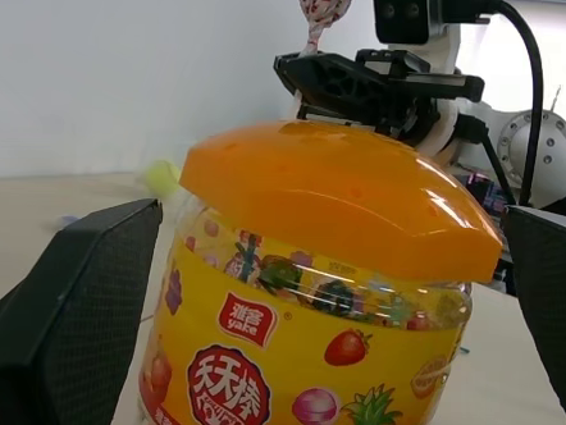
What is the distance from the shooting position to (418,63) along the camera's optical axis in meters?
0.281

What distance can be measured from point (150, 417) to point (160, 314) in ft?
0.125

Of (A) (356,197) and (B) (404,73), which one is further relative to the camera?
(B) (404,73)

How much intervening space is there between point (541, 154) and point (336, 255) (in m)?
0.261

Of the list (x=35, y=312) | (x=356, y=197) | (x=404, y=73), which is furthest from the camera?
(x=404, y=73)

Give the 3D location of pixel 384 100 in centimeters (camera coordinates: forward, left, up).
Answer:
(26.5, -5.4, 5.9)

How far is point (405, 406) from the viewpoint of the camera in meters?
0.164

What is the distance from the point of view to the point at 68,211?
62.3cm

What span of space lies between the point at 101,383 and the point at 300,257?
0.087m

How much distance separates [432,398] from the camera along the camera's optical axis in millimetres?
171

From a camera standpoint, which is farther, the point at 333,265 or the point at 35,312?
the point at 333,265

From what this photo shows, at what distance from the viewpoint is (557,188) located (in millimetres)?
353

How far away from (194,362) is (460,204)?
101mm

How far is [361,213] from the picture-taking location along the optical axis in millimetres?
147

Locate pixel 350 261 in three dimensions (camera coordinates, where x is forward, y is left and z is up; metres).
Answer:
(0.150, -0.020, -0.015)

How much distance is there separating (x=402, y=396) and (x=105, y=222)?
0.119m

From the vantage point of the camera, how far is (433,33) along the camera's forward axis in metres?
0.281

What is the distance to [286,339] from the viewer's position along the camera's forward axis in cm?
15.6

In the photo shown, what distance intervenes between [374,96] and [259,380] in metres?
0.160

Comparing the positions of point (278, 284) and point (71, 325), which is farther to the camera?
point (278, 284)

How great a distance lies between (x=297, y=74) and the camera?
0.237 m

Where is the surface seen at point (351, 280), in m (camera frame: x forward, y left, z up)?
(0.152, -0.020, -0.020)

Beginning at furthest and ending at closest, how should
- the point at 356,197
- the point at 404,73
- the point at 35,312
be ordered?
the point at 404,73 > the point at 356,197 > the point at 35,312
